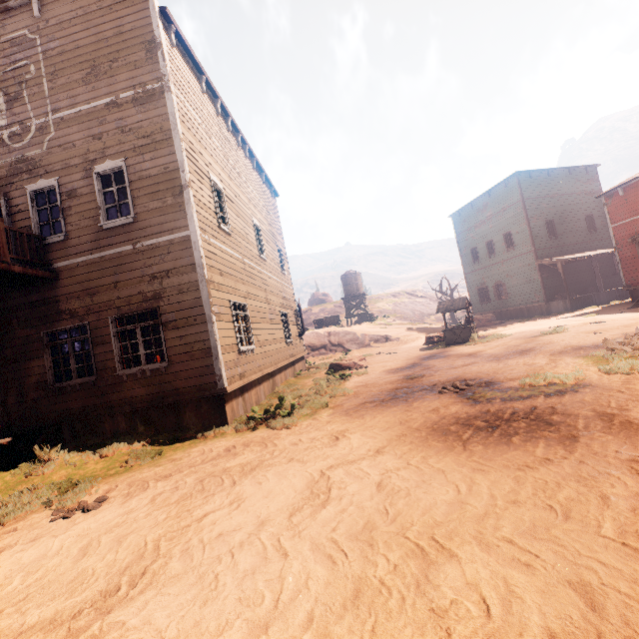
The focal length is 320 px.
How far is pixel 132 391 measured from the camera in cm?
817

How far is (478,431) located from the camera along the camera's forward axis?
4672 millimetres

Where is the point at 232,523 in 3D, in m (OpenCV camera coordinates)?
(-0.94, 2.21, 3.46)

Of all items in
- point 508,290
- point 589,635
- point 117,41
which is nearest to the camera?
point 589,635

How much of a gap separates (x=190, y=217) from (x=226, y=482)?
6.33 metres

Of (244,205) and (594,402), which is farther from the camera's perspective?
(244,205)

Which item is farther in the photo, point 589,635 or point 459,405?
point 459,405

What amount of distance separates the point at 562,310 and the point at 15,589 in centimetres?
2851

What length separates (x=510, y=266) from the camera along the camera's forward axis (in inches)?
1041

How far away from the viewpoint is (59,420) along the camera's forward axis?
8.05m

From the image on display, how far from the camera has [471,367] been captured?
9.51 meters

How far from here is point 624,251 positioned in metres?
19.8

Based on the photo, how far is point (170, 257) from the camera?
8.13 meters

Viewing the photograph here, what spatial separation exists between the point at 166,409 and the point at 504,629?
8.08 m

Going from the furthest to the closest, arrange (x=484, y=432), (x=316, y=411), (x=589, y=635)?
1. (x=316, y=411)
2. (x=484, y=432)
3. (x=589, y=635)

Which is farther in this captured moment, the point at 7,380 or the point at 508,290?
the point at 508,290

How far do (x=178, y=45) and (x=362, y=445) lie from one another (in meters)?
12.0

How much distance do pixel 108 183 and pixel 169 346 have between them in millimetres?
8088

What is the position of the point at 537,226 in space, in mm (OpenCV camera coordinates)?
(16676, -7136, 24422)

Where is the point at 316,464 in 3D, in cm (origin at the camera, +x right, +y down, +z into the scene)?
(-5, 208, 458)

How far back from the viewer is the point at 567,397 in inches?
211

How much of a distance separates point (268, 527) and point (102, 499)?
3253mm

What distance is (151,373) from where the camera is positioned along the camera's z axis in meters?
8.11
